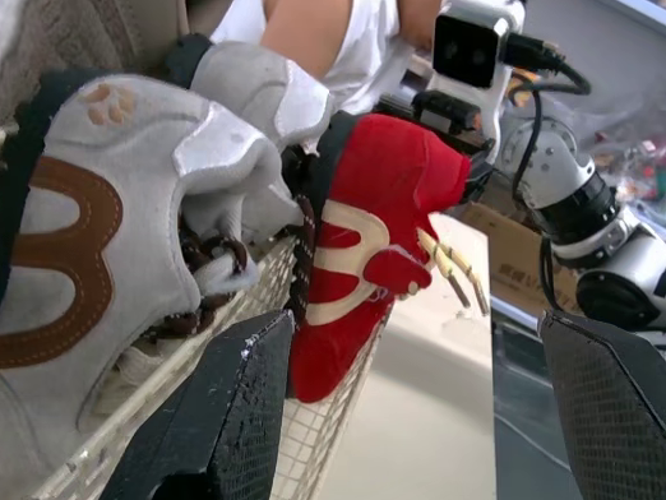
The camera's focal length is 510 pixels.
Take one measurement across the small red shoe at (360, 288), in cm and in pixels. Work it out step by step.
Physical span ≈ 14.3 cm
Opposite edges: (336, 387), (403, 121)
Span in pixels = √((403 − 336)² + (387 − 121)²) = 274 px
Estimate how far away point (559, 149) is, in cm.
38.9
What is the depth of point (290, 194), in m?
0.22
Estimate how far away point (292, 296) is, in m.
0.25
